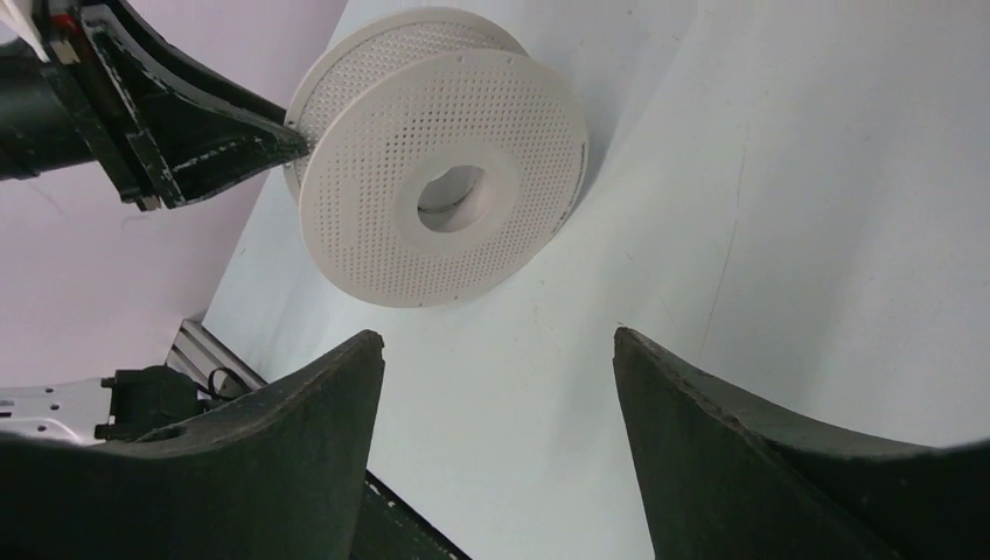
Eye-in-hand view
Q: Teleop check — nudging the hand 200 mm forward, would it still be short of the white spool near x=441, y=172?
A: No.
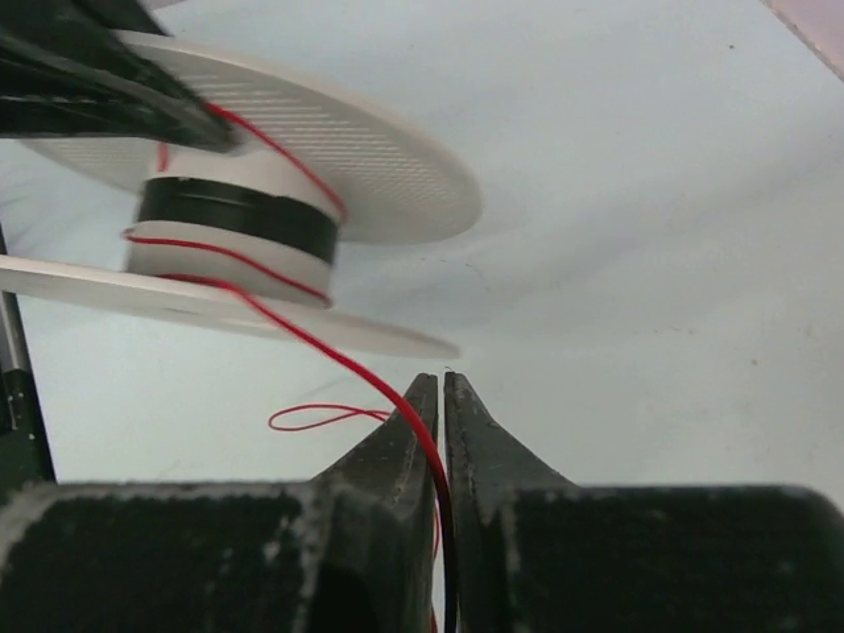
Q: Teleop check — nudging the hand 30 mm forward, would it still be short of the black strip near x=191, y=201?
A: Yes.
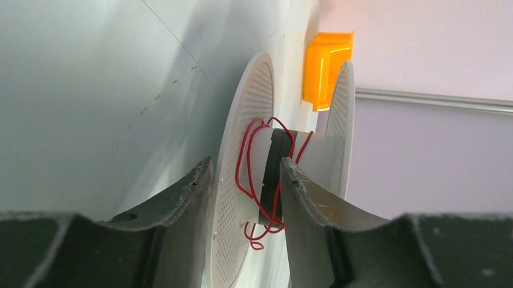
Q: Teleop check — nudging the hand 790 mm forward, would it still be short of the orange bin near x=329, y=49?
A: No.
